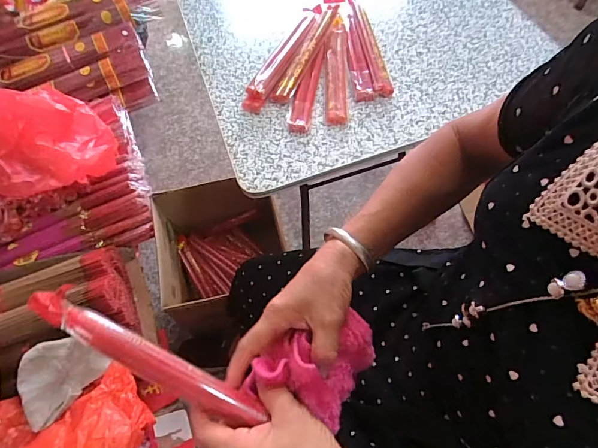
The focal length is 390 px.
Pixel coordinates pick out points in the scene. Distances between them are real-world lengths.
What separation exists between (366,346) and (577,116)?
0.24 m

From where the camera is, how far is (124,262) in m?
1.02

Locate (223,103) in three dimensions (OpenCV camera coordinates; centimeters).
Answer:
(-14.6, -23.4, 75.0)

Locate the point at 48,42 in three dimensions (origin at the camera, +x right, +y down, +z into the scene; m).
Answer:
(-0.859, -0.624, 1.323)

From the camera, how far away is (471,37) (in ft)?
2.62

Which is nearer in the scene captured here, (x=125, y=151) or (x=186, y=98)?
(x=125, y=151)

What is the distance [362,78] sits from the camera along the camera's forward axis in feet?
2.35

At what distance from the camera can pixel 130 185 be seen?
1005mm

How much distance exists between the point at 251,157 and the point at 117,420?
21.15 inches

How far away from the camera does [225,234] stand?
1.21 metres

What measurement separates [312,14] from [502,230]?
70.7 cm

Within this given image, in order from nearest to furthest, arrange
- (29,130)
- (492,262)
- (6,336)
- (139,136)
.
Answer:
(492,262)
(6,336)
(29,130)
(139,136)

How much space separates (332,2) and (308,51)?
5.66 inches

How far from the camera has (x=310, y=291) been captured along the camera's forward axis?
33.8 centimetres

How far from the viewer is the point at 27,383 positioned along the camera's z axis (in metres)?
0.75

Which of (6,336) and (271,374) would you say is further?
(6,336)

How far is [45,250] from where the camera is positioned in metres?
0.95

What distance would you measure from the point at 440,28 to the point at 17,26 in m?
1.34

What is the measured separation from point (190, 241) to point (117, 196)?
0.24 metres

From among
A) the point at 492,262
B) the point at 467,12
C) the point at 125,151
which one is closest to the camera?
the point at 492,262

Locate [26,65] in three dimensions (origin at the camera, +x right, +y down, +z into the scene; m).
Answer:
(-0.889, -0.517, 1.258)

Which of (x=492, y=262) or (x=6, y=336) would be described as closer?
(x=492, y=262)

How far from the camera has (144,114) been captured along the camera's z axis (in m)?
1.55
